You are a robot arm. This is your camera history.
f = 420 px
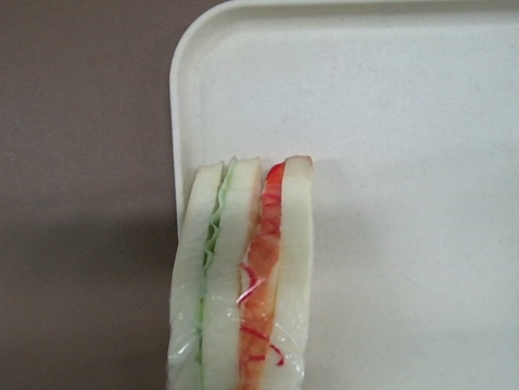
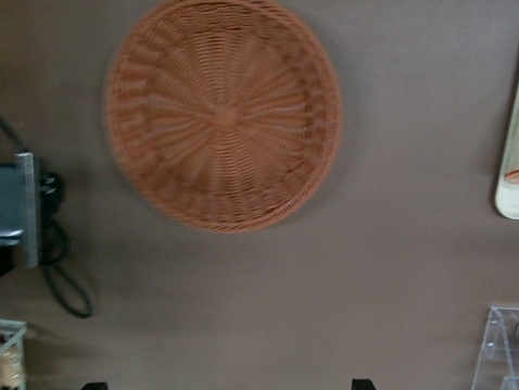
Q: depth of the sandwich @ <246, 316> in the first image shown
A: The distance from the camera to the sandwich @ <246, 316> in the first image shown comes out to 5.1 inches.
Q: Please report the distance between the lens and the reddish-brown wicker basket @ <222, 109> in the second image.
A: The reddish-brown wicker basket @ <222, 109> in the second image sits 22.4 inches from the camera.
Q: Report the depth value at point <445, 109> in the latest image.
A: From the lens, point <445, 109> in the latest image is about 22.2 inches away.
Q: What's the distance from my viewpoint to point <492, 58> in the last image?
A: The depth of point <492, 58> in the last image is 21.4 inches.
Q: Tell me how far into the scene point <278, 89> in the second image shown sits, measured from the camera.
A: The range from the camera to point <278, 89> in the second image shown is 22.0 inches.
